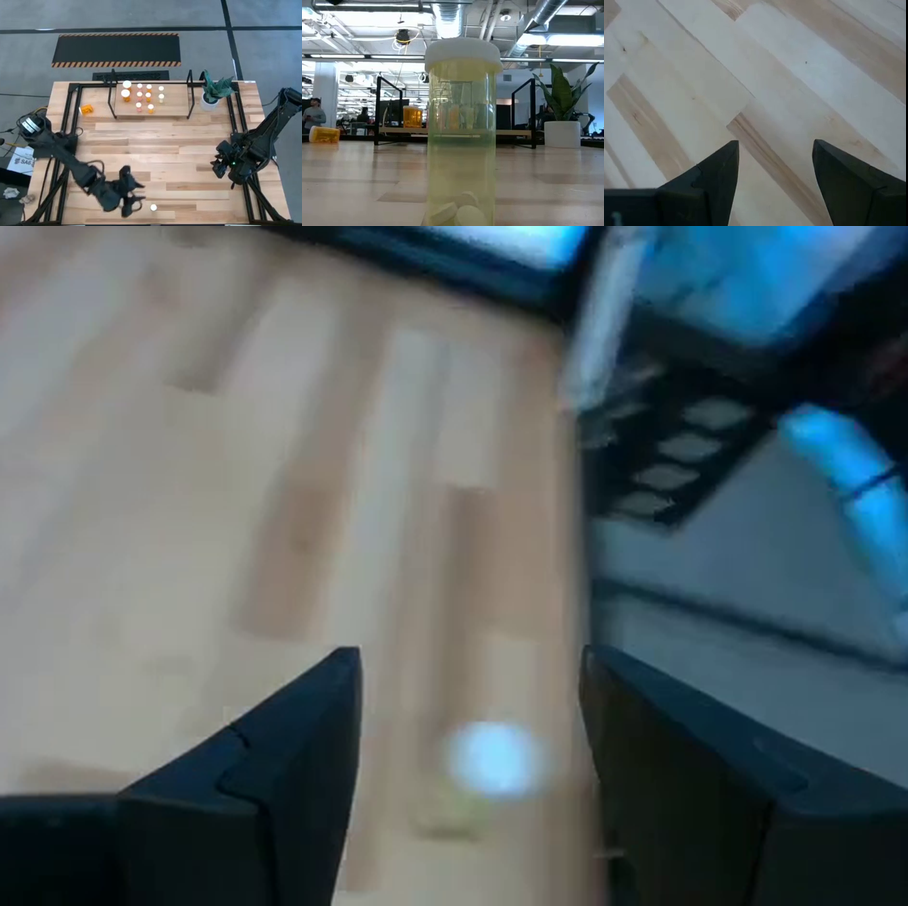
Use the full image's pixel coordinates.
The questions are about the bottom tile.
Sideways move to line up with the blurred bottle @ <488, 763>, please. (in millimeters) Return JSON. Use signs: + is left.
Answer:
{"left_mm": -16}
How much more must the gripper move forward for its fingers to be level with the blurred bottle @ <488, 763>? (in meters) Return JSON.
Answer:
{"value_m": 0.084}
